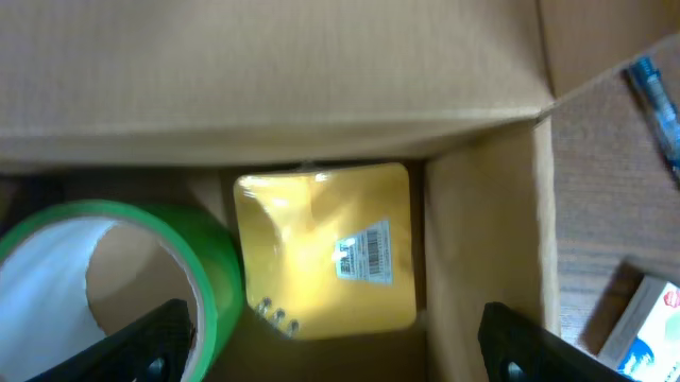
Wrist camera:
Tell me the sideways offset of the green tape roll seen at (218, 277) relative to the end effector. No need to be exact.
Left: 2 inches.
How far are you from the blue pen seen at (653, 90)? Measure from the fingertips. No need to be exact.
Approx. 8 inches.
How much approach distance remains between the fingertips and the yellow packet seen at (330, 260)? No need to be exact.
Approx. 2 inches.
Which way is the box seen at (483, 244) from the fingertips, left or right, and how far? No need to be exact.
Right: 2 inches.
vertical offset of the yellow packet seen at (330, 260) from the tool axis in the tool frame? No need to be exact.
Down: 1 inch.
